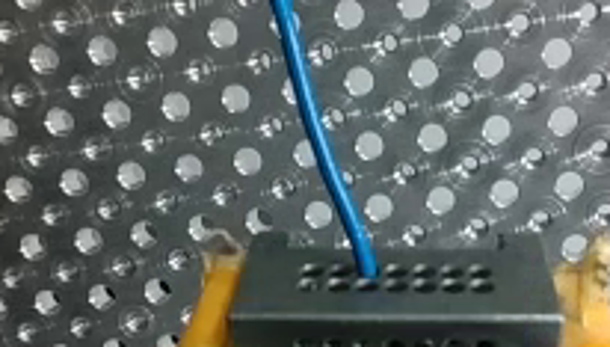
The point at (439, 43) appears at a camera distance of 0.27 metres.
In this image, the depth of the point at (161, 105) is roughly 0.29 metres.
Measured point to point, the point at (439, 43) and the point at (454, 102) are 0.02 metres apart.
Taking depth into account, the point at (572, 16) and the point at (421, 51) are 0.05 metres apart.
Relative to the camera, the point at (572, 16) sits at a depth of 0.26 metres.
Seen from the camera, the point at (386, 158) lies at a depth of 0.28 metres.
Looking through the camera, the point at (164, 28) is about 0.29 metres away.
